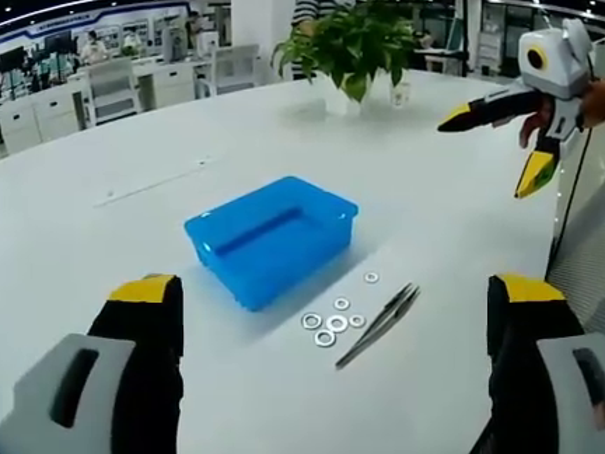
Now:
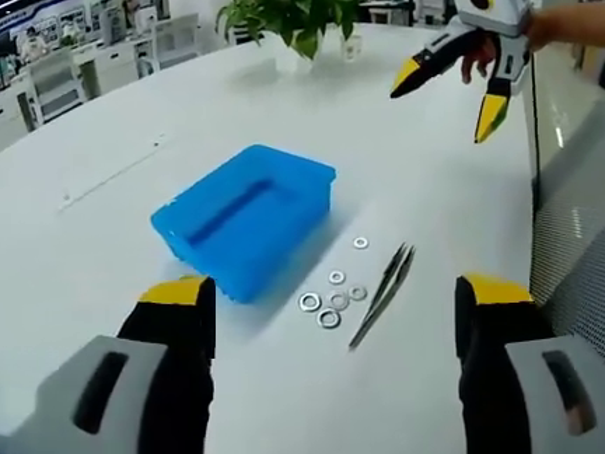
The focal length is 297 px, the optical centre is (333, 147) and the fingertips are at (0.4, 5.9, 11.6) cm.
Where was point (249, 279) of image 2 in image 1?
[263, 292]
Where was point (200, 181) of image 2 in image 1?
[235, 200]
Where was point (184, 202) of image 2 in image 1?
[217, 216]
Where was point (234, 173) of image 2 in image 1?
[267, 198]
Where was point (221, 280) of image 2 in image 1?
[236, 287]
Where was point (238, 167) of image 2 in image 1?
[272, 194]
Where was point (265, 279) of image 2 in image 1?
[277, 295]
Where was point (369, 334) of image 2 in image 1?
[359, 358]
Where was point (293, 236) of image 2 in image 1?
[311, 261]
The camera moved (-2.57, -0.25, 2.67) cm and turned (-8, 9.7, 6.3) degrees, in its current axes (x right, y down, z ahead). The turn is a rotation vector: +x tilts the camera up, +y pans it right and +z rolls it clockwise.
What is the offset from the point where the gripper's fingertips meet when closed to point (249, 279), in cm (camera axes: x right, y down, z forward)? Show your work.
Same point in image 1: (263, 292)
Lens distortion: too large to triangulate
Estimated depth ~ 22.1 cm
Right of the camera ~ -6.9 cm
Down from the camera ~ 10.9 cm
Offset = (right, down, depth) - fingertips = (-6.9, 10.9, 22.1) - (0.4, 5.9, 11.6) = (-7.3, 5.0, 10.5) cm
Between the fingers? no
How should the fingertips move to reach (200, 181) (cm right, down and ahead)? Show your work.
Same point in image 1: (235, 200)
Lens distortion: too large to triangulate
Estimated depth ~ 29.6 cm
Right of the camera ~ -14.3 cm
Down from the camera ~ 3.7 cm
Offset = (right, down, depth) - fingertips = (-14.3, 3.7, 29.6) - (0.4, 5.9, 11.6) = (-14.7, -2.2, 18.0) cm
Between the fingers? no
